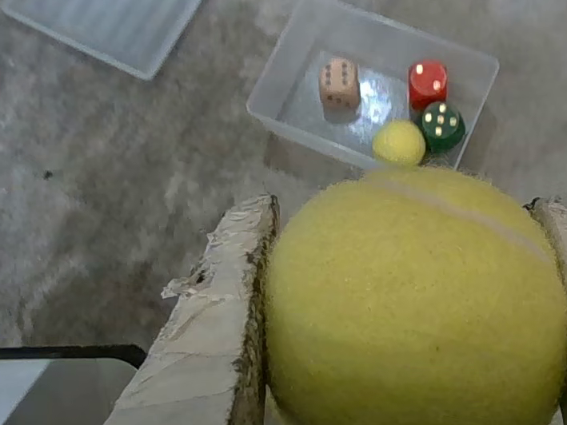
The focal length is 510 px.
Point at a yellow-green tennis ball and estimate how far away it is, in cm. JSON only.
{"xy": [400, 144], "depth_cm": 61.2}
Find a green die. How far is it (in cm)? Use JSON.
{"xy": [442, 125], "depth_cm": 61.8}
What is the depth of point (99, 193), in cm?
69.2
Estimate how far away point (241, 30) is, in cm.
71.9
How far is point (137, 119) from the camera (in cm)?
70.7
